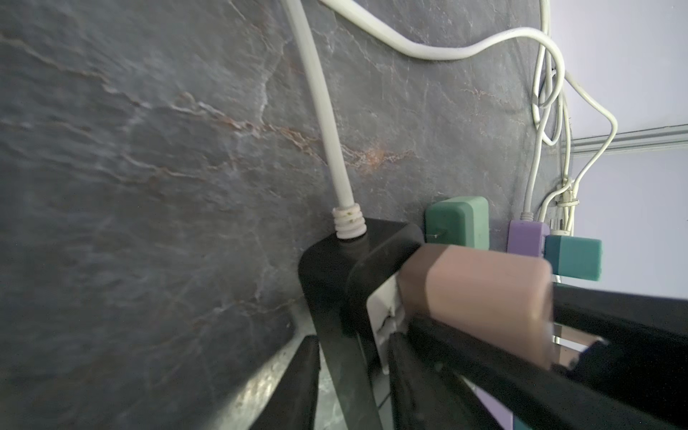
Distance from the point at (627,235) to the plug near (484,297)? 0.801 m
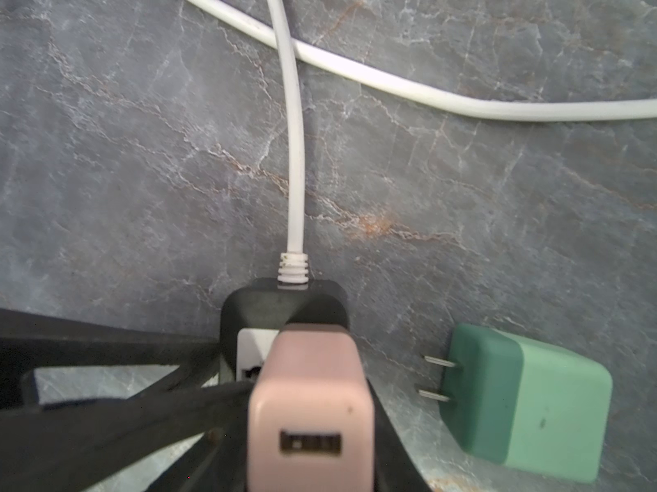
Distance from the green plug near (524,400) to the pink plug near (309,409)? 0.089 m
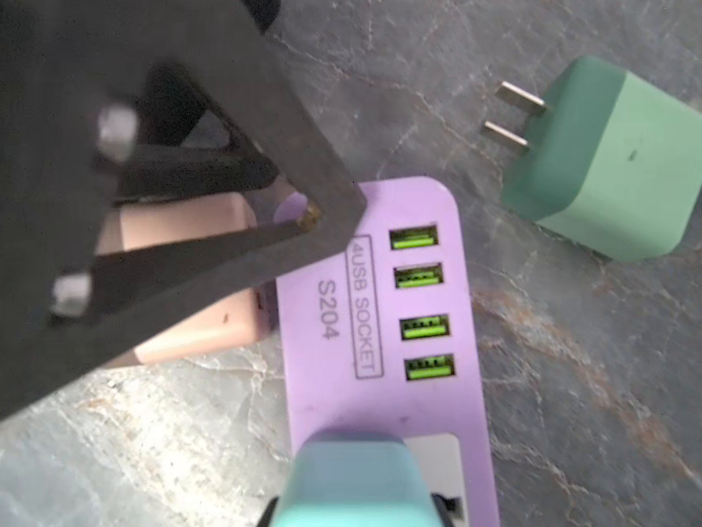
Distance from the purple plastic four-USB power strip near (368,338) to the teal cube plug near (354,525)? 0.048 m
